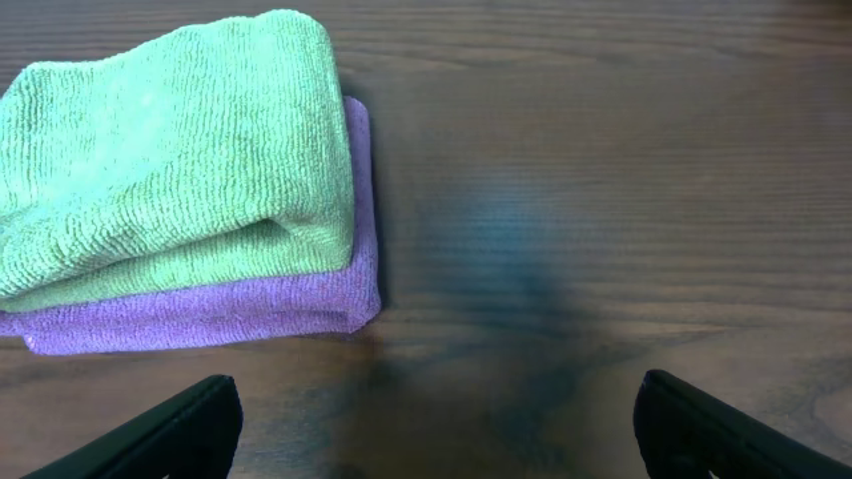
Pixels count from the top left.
From which side should air be blown at the purple cloth at x=258, y=308 to move it away from the photo's middle, left or right?
right
Which way should the camera pan to bring the lime-green cloth at x=176, y=165 to the middle of the frame: left or right?
left
